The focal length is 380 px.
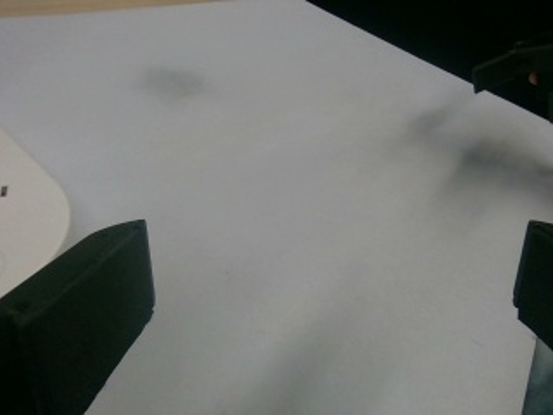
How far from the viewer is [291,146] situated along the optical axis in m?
0.316

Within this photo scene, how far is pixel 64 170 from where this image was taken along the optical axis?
0.242 meters

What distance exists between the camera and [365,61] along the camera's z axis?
492 mm

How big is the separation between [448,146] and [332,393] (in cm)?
29.7

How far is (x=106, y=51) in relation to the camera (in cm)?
35.7

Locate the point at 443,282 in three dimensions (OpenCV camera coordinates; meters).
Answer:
(0.111, 0.050, 0.244)

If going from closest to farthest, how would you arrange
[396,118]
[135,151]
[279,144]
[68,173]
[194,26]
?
[68,173]
[135,151]
[279,144]
[396,118]
[194,26]

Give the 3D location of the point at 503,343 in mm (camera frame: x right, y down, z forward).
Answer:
(139, 83, 219)

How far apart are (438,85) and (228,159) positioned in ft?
1.157

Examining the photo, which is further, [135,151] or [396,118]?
[396,118]

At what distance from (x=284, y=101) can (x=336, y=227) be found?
0.164 metres

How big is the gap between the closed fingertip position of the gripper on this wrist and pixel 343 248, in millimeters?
139

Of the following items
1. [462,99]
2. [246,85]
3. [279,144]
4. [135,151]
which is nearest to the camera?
[135,151]

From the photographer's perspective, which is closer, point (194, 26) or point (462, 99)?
point (194, 26)

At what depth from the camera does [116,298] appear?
7.5cm

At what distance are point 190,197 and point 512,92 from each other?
52.5 centimetres

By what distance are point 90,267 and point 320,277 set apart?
0.171m

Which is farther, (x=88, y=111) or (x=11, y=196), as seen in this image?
(x=88, y=111)

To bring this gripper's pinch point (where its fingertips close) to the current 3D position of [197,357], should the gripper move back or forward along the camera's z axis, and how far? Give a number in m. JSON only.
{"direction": "forward", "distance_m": 0.065}

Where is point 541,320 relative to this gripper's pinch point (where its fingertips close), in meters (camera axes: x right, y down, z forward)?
(0.040, 0.016, -0.037)

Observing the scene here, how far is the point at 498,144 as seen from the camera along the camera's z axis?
0.411m

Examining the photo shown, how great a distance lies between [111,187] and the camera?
9.46 inches

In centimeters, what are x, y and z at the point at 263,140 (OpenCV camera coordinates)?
(-1.0, -5.5, 31.2)

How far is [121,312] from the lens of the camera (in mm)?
77

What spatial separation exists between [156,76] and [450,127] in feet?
1.029

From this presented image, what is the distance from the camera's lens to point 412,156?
1.149 ft

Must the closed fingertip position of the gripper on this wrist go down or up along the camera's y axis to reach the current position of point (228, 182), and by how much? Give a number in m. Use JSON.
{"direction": "up", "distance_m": 0.025}
